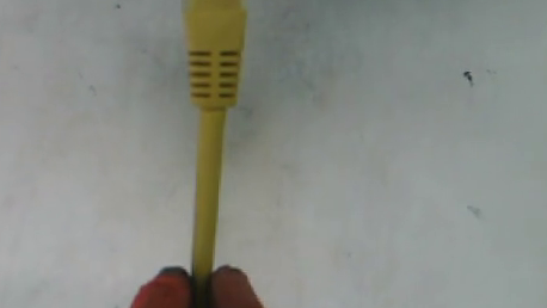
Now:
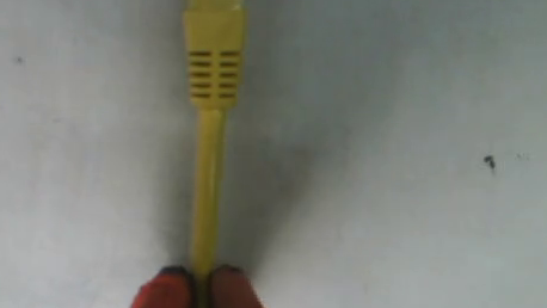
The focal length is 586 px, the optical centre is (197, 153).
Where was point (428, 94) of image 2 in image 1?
[416, 27]
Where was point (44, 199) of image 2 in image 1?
[133, 113]
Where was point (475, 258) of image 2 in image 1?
[466, 152]
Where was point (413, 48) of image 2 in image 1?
out of view
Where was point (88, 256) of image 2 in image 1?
[167, 158]
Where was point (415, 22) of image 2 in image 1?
out of view
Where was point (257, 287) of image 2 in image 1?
[300, 180]
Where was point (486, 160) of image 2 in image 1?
[465, 75]
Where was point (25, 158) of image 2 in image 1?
[119, 81]
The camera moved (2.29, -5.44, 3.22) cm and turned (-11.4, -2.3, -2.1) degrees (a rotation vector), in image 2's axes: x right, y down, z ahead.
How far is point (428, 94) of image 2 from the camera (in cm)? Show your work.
In image 1: (416, 27)
Lens distortion: small
With the camera's turn undone = (416, 27) rotated by (11.4, 2.3, 2.1) degrees = (466, -96)
Disparity in y = -96 - 94 = -190 px
Pixels from centre = -96 - 153 = -249 px
Depth = (focal length * move down - pixels from centre * move ahead) / disparity = (586 * (-5.44) - (-249) * 3.22) / (-190) = (-3187.84 - (-801.78)) / (-190) = -2386.06 / (-190) = 12.6 cm
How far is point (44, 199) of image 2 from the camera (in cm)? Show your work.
In image 1: (133, 113)
Lens distortion: small
With the camera's turn undone = (133, 113) rotated by (11.4, 2.3, 2.1) degrees = (159, -9)
Disparity in y = -9 - 199 = -208 px
Pixels from centre = -9 - 153 = -162 px
Depth = (focal length * move down - pixels from centre * move ahead) / disparity = (586 * (-5.44) - (-162) * 3.22) / (-208) = (-3187.84 - (-521.64)) / (-208) = -2666.2 / (-208) = 12.8 cm
